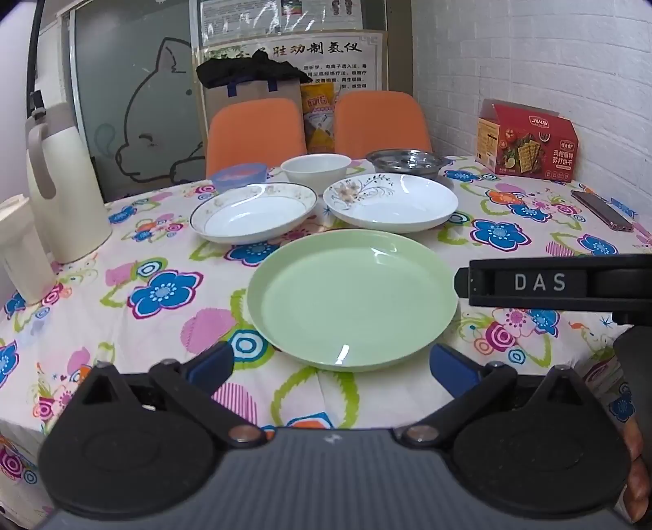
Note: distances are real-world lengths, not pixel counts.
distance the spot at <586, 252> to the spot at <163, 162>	70.5 inches
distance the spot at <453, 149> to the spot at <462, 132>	4.2 inches
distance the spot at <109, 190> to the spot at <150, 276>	64.3 inches
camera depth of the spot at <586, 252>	12.3 inches
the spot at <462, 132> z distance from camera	40.8 inches
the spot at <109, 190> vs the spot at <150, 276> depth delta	42.1 inches
